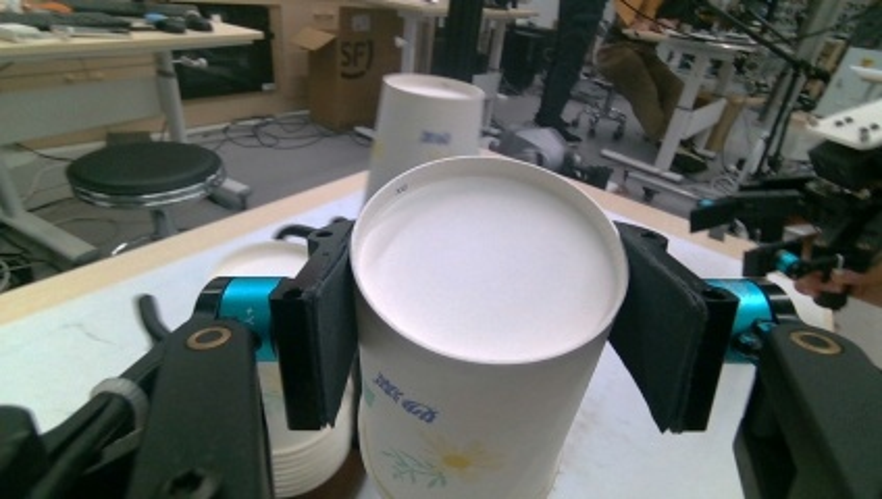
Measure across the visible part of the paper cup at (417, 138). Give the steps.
Actual span: about 5.5 cm
Edge pixels: (374, 131), (477, 149)
Span in pixels = sqrt((477 - 374)^2 + (149 - 131)^2) = 105 px
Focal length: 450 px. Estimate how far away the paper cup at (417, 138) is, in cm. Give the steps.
Depth = focal length * actual span / span in pixels = 450 * 5.5 / 105 = 23.6 cm
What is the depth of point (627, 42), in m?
2.933
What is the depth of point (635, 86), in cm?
295.2
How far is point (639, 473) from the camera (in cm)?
28.0
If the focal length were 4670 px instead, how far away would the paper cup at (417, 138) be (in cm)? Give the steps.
Depth = focal length * actual span / span in pixels = 4670 * 5.5 / 105 = 244.6 cm
